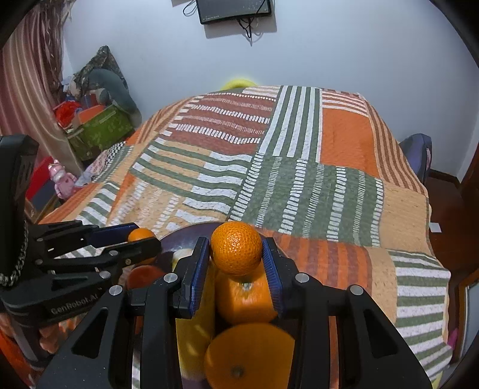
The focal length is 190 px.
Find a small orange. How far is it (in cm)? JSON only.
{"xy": [236, 252], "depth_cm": 10.4}
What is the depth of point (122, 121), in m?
1.218
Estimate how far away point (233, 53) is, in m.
0.833
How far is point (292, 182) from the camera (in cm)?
25.6
